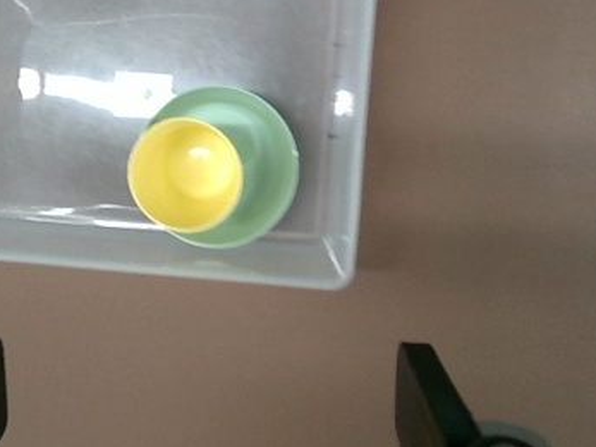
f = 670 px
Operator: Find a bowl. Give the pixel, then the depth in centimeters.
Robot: column 270, row 176, 48.0 cm
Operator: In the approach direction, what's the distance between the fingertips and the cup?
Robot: about 28.5 cm
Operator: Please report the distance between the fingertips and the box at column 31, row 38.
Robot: about 43.0 cm
